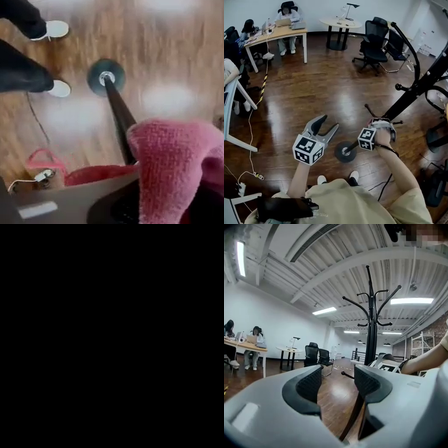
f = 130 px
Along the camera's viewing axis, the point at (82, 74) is 1015 millimetres out.
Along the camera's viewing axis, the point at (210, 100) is 1185 millimetres out.
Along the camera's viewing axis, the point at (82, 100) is 1088 millimetres out.
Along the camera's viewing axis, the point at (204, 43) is 941 millimetres out.
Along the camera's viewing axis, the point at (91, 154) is 1272 millimetres out.
